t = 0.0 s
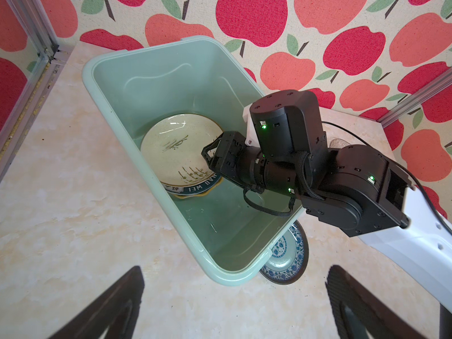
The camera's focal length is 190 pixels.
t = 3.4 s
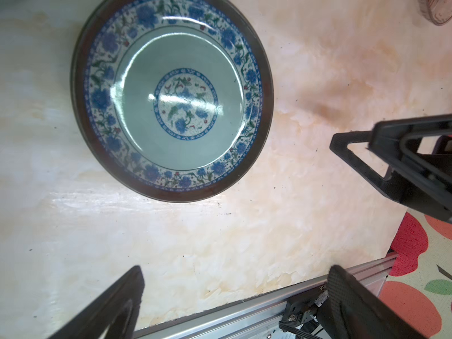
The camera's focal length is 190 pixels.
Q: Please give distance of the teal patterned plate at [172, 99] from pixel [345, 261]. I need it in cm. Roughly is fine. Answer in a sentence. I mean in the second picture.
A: The teal patterned plate at [172, 99] and pixel [345, 261] sit about 44 cm from each other.
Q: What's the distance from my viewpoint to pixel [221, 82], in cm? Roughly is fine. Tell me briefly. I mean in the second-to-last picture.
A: The scene depth at pixel [221, 82] is 41 cm.
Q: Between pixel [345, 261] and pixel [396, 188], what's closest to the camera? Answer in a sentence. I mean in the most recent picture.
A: Weighing pixel [345, 261] against pixel [396, 188] for camera distance, the nearer is pixel [396, 188].
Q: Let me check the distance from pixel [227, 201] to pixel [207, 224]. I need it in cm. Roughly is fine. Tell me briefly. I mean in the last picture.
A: The 3D distance between pixel [227, 201] and pixel [207, 224] comes to 3 cm.
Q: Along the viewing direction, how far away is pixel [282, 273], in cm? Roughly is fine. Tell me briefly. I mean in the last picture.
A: From the lens, pixel [282, 273] is about 30 cm away.
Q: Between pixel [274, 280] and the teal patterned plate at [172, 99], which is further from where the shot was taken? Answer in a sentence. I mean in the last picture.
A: From the camera's viewpoint, the farther of the teal patterned plate at [172, 99] and pixel [274, 280] is pixel [274, 280].
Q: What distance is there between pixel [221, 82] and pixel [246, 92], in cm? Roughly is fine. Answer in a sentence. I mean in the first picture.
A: Pixel [246, 92] lies at a distance from pixel [221, 82] of about 7 cm.
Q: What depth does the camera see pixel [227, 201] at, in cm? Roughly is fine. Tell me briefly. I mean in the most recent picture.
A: The z-distance from the camera to pixel [227, 201] is 21 cm.
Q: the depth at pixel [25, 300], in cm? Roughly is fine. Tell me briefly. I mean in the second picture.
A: Pixel [25, 300] lies at roughly 16 cm from the camera.
